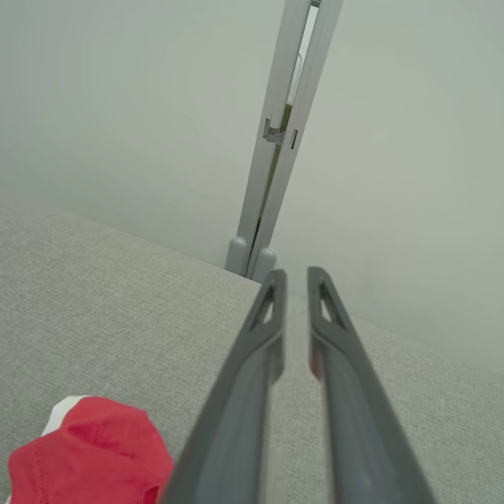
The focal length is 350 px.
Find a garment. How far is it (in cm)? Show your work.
Position in the image: (95, 449)
Opposite edges: (16, 449), (167, 449)
Apparent size = 167 - 16 = 151 px
True size ≈ 8.9 cm
Distance = focal length * true size / apparent size = 350 * 8.9 / 151 = 20.6 cm
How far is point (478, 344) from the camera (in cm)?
74.8
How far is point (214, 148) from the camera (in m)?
0.673
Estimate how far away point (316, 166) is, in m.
0.644
